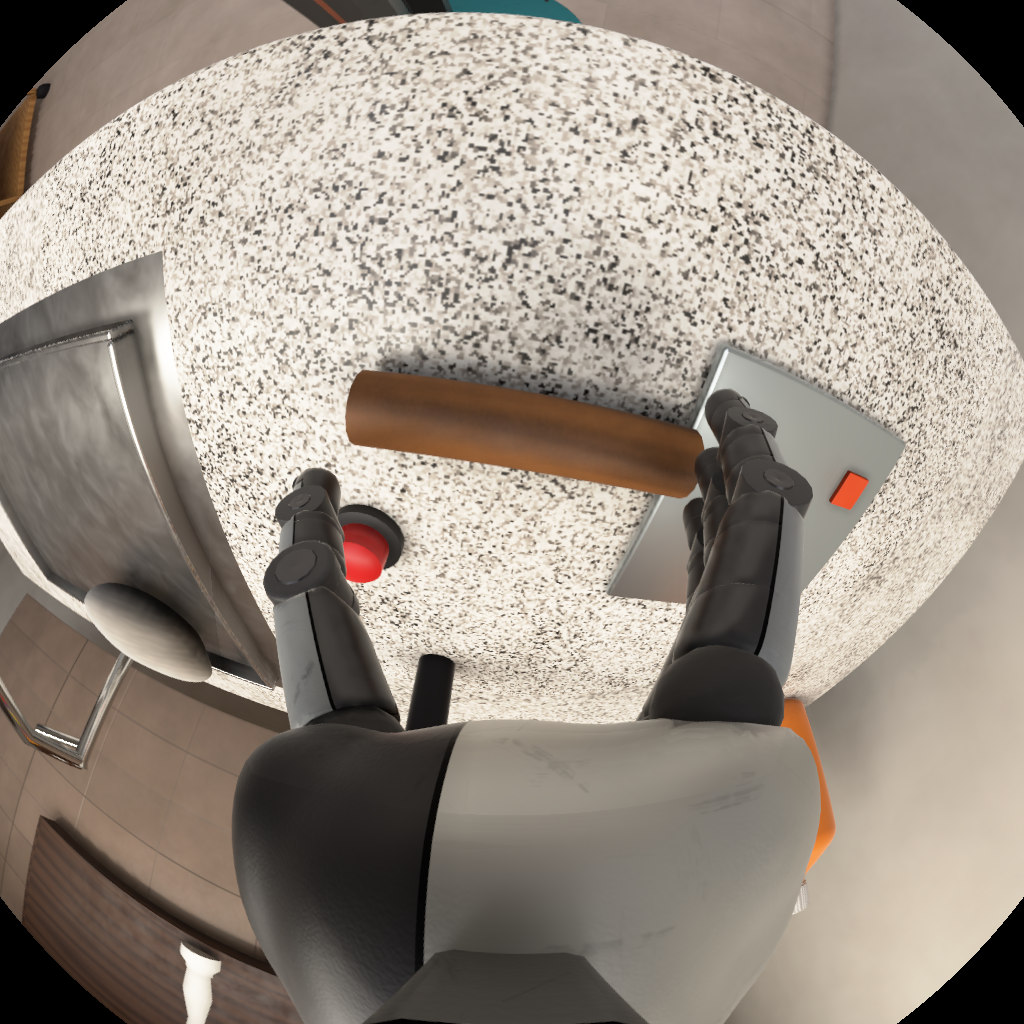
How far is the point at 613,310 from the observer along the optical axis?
5.94 inches

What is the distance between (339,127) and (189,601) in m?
0.464

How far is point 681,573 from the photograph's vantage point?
24.3 cm

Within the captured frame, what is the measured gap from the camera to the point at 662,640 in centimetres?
31.1

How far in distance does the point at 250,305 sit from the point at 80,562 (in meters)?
0.594

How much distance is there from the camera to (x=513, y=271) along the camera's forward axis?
142 mm

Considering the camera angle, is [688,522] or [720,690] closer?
[720,690]

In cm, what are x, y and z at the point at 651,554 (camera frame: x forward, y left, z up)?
(23.2, -8.8, -2.7)

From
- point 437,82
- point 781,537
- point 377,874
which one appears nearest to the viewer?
point 377,874

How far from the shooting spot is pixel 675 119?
90 millimetres

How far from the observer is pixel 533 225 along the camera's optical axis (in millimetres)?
129

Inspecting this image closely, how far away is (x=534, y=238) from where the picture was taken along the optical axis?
13.3 centimetres

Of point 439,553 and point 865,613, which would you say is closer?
point 439,553

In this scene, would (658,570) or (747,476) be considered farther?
(658,570)

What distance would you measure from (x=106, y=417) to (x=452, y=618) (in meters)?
0.343

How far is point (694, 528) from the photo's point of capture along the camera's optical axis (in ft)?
0.432

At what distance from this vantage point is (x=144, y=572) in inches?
12.01

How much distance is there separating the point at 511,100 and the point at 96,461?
1.381 feet

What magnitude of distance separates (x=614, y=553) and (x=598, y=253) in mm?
177

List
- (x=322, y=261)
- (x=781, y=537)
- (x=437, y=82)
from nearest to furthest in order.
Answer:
(x=781, y=537), (x=437, y=82), (x=322, y=261)

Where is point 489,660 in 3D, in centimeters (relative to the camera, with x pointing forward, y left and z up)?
(33.7, 2.1, -13.7)

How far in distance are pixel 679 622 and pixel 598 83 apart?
1.164 ft

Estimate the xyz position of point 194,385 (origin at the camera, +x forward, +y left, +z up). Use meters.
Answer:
(0.172, 0.195, 0.078)
